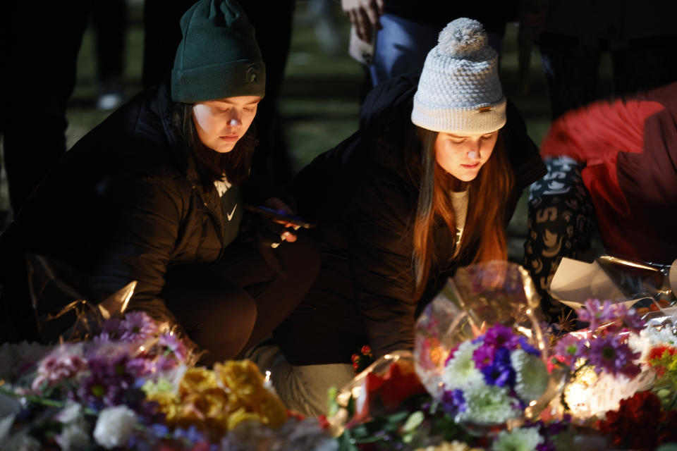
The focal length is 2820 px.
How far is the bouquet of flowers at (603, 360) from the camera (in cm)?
623.7
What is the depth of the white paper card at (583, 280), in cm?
675.2
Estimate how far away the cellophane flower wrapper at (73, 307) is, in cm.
620.9
